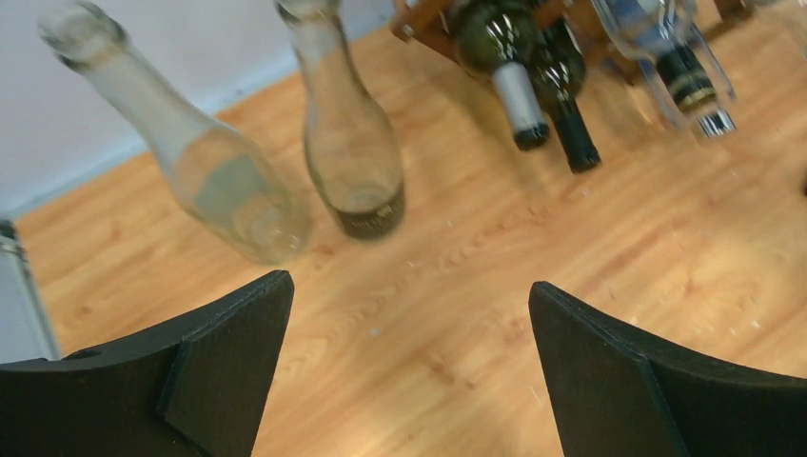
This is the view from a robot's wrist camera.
Find the distance between the wine bottle seen at (494, 32) and the camera. Tell me briefly.
345 millimeters from the camera.
How long is a straight line from the fingertips to the labelled bottle seen at (354, 161)? Tell me briefly.
182 millimeters from the fingertips.
Which way is the wine bottle seen at (494, 32), left or right of the gripper jaws? Tell me briefly.
Confirmed: right.
The dark bottle seen at (556, 67) sits on which side of the fingers, left or right? Tell me briefly.
Right for the dark bottle seen at (556, 67).
How far forward of the tool tip is the dark bottle seen at (556, 67), along the tool axis? Tell me briefly.
Still 318 millimeters.
